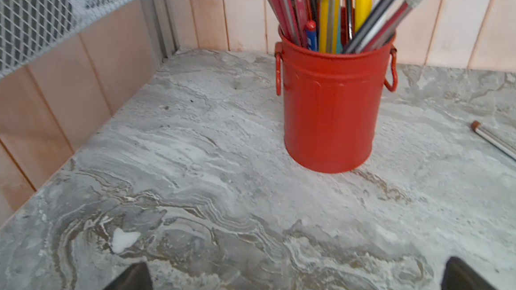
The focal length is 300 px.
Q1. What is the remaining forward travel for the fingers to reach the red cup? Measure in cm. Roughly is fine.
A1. 14 cm

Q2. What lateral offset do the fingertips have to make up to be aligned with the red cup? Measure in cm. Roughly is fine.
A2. 3 cm right

